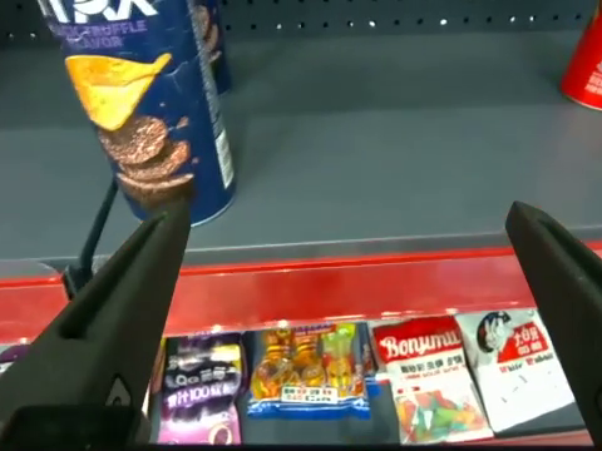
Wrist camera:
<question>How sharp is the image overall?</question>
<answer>Slightly soft and blurry</answer>
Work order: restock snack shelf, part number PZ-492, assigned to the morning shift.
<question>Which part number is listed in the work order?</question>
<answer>PZ-492</answer>
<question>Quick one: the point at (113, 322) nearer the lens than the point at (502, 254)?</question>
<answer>yes</answer>
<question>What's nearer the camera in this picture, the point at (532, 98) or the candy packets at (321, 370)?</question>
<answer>the point at (532, 98)</answer>
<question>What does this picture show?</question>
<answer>A gripper reaches toward store shelves, with a dark blue snack canister on the upper shelf and a row of colourful candy packets below a red shelf edge.</answer>
